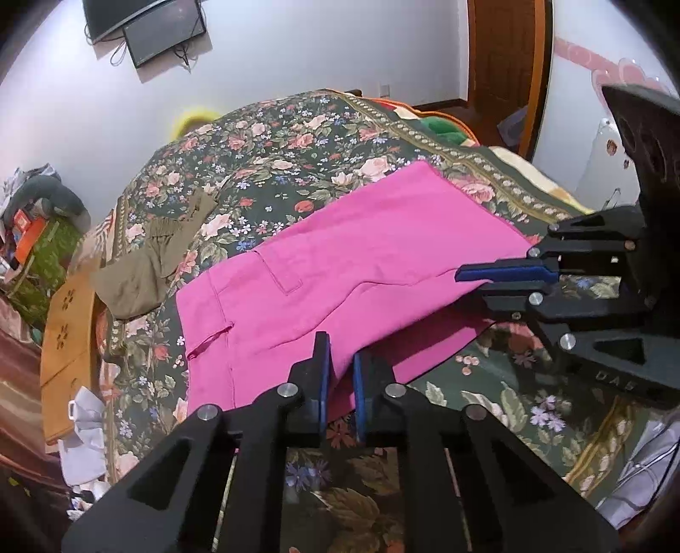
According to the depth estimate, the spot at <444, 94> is 1746 millimetres from the camera.
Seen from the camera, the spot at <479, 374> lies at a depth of 123 millimetres.
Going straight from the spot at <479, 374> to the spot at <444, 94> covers 2434 millimetres.
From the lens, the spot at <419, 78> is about 1551 millimetres away.
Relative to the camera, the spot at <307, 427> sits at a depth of 67 millimetres.
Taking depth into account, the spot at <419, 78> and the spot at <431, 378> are 2197 millimetres apart.
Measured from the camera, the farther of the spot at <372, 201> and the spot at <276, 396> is the spot at <372, 201>.
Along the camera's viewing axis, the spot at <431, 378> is 127 millimetres out.
